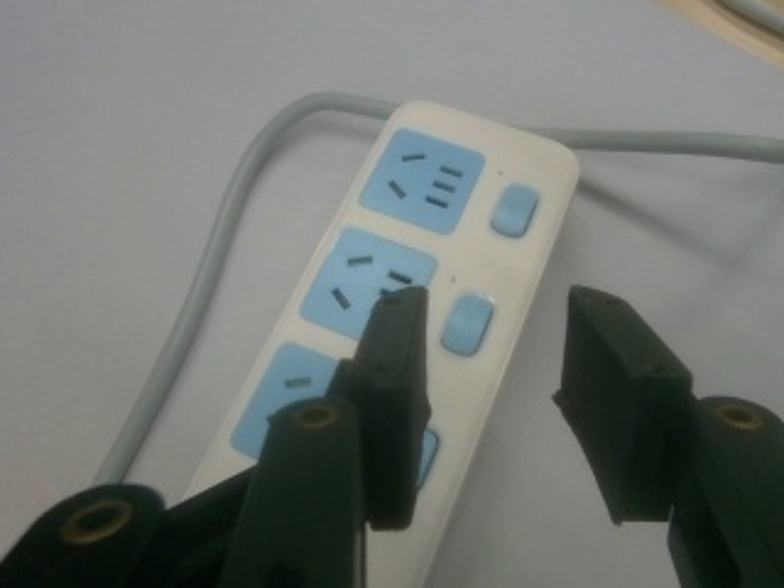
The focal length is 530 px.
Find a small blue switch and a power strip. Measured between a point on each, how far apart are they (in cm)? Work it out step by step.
Small blue switch: pixel (466, 324), depth ≈ 16.2 cm
Power strip: pixel (452, 211), depth ≈ 17.6 cm
Offset in the image plane ≈ 3.7 cm
Depth offset = 17.6 - 16.2 = 1.4 cm
Distance = √(offset in the image plane² + depth offset²) = √(3.7² + 1.4²) = 4.0 cm
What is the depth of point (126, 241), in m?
0.210
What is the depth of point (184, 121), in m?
0.230
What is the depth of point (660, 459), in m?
0.073
